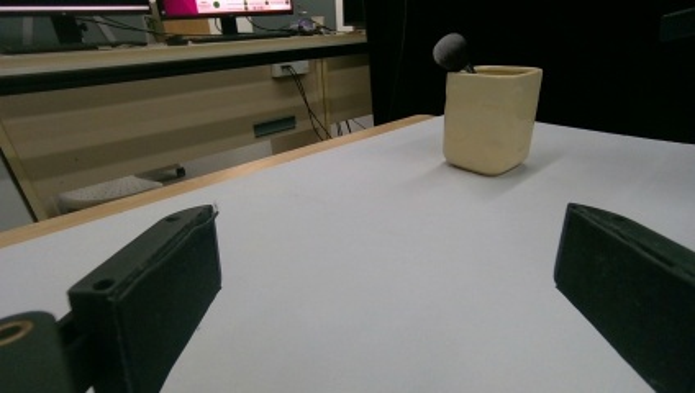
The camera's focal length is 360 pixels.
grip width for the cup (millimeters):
98
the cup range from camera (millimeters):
365
